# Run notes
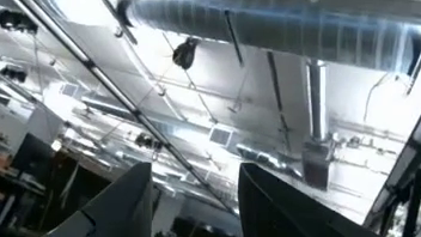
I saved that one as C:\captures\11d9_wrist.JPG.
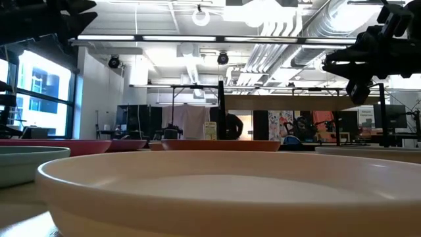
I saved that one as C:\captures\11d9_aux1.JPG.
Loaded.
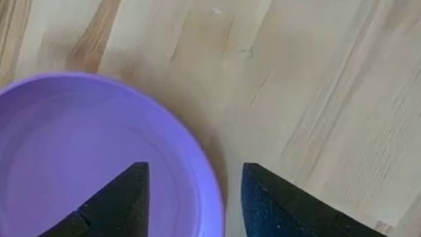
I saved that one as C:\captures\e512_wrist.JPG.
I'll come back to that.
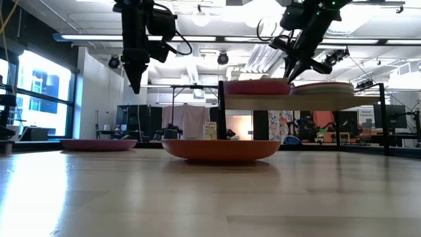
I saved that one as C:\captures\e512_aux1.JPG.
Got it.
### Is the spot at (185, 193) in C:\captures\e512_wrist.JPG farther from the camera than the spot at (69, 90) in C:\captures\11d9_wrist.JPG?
No.

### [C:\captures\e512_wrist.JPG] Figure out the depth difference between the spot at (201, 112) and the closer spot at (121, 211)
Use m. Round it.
0.2 m.

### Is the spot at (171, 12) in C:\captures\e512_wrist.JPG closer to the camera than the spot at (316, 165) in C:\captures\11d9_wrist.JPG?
Yes.

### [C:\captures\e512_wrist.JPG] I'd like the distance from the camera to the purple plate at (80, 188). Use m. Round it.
0.3 m.

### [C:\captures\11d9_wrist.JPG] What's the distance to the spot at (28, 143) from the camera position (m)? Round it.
4.7 m.

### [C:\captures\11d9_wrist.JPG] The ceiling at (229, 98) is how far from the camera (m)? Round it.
4.9 m.

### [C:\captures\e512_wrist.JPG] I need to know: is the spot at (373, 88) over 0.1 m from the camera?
Yes.

